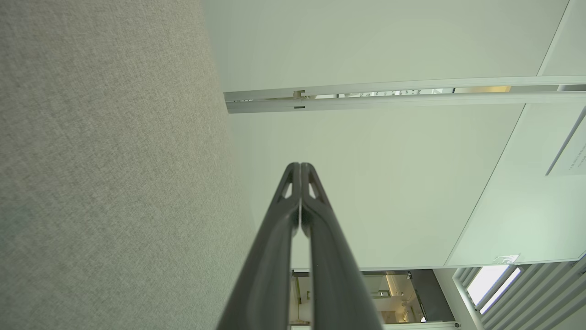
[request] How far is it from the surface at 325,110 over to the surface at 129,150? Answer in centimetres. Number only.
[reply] 63.6
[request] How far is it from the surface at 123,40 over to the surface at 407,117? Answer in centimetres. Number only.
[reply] 78.5
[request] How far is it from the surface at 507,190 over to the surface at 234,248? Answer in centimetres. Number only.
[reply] 112.0
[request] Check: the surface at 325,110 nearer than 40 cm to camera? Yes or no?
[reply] No
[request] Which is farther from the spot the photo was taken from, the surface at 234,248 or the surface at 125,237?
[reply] surface at 234,248
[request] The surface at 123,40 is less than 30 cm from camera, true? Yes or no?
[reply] Yes
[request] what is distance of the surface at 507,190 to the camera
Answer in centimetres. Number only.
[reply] 89.5
